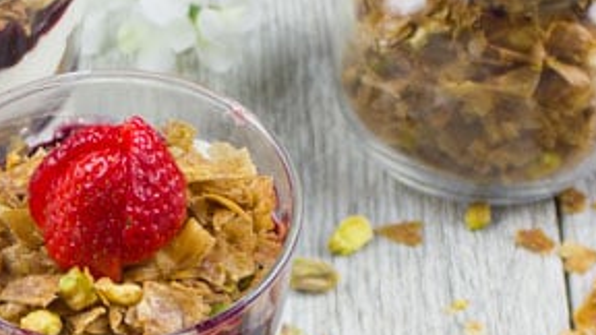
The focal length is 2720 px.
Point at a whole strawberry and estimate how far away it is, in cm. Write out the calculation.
Position in the image: (108, 197)
Edge pixels: (48, 247), (166, 147)
Size in the image = √((166 - 48)² + (247 - 147)²) = 155 px
Physical size ≈ 3.1 cm
Distance = focal length · physical size / size in the image = 2720 · 3.1 / 155 = 54.4 cm
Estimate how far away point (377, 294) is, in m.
0.663
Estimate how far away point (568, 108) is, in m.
0.646
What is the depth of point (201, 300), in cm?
55.0
